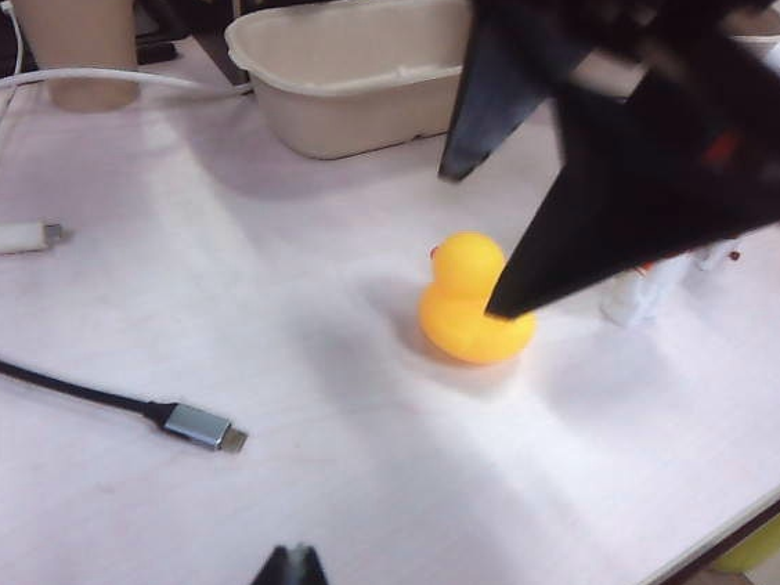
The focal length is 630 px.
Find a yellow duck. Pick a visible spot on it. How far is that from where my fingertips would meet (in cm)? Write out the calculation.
Where the fingertips would meet: at (297, 568), depth ~ 9.5 cm
Yellow duck: at (468, 260), depth ~ 23.8 cm
Forward = object depth - fingertip depth = 23.8 - 9.5 = 14.3 cm
Right of the fingertips ~ 5.1 cm
Down from the fingertips ~ -5.9 cm
Straight-line distance = sqrt(forward**2 + right**2 + down**2) = sqrt(14.3**2 + 5.1**2 + (-5.9)**2) = 16.3 cm
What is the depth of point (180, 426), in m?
0.22
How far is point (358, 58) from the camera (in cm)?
41.3
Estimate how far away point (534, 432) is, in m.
0.23
